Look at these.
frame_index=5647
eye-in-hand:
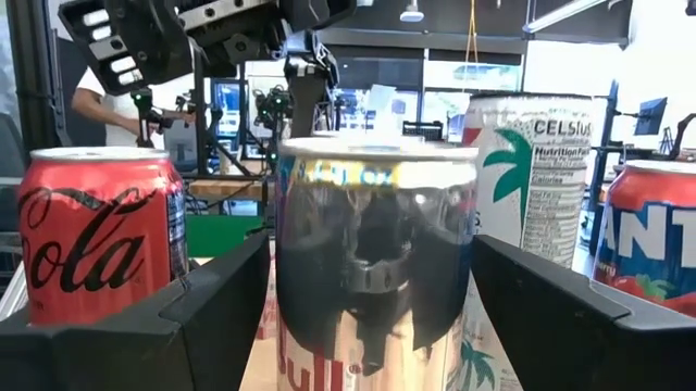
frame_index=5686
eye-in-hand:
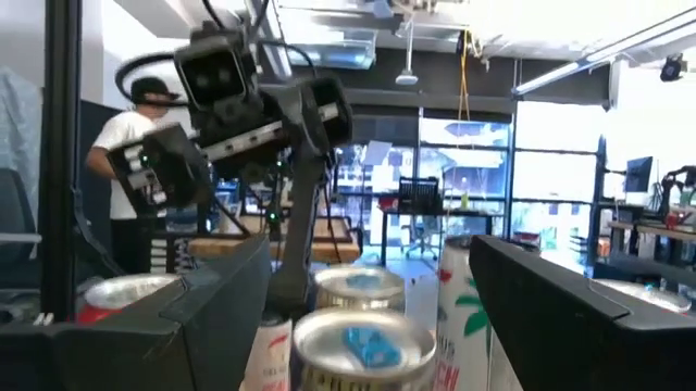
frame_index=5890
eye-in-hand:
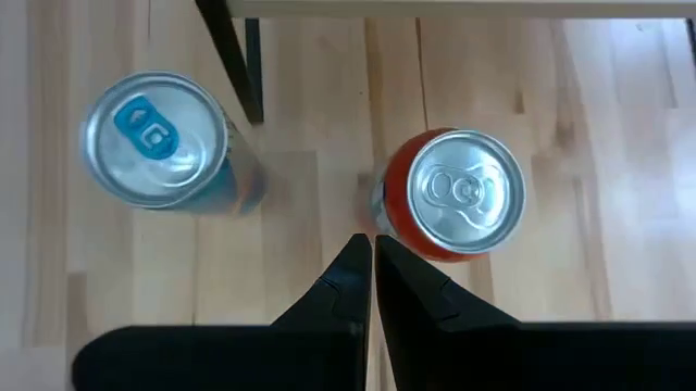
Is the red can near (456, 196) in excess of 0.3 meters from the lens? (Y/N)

N.

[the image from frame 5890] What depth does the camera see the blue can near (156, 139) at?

0.132 meters.

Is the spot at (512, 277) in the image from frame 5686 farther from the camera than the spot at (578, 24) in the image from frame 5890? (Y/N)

N.

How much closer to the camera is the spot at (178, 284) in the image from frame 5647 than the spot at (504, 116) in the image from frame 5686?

4.076 meters.

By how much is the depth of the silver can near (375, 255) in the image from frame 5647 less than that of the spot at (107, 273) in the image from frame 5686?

0.481 meters.

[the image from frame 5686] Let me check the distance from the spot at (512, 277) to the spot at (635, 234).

4.058 meters.

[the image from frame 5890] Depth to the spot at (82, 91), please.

0.256 meters.

